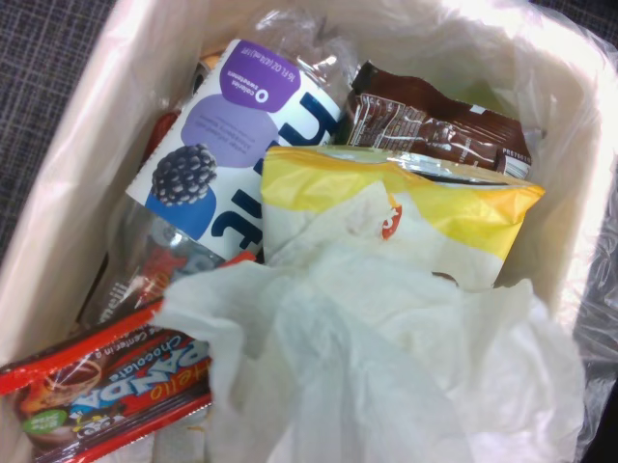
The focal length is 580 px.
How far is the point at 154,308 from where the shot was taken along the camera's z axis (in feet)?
0.68

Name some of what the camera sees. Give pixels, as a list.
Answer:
- brown wrapper [435,126]
- yellow chip bag [425,203]
- red candy wrapper [106,386]
- plastic bottle [233,145]
- tissue [386,358]

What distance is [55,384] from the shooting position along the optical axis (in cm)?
20.3

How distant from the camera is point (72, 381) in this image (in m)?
0.21
